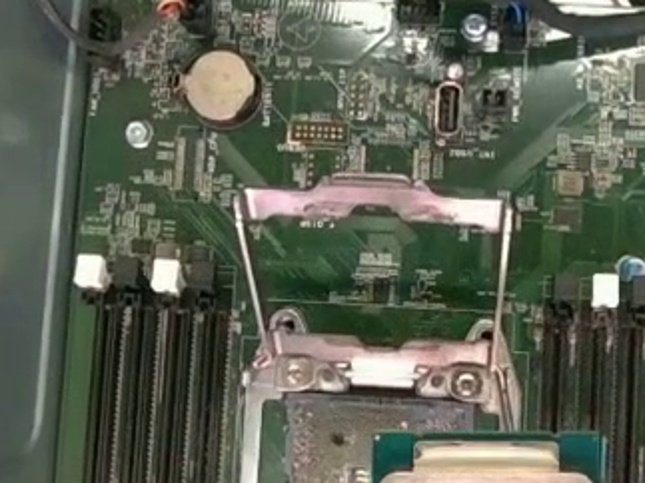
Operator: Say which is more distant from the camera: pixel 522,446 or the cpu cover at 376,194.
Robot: cpu cover at 376,194
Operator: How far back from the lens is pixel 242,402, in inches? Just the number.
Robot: 8.9
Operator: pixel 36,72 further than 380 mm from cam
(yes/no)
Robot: no
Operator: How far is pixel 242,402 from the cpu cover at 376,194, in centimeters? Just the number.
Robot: 6.8
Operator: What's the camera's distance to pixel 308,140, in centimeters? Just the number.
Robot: 22.8
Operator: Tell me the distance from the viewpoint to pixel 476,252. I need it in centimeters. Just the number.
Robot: 21.8
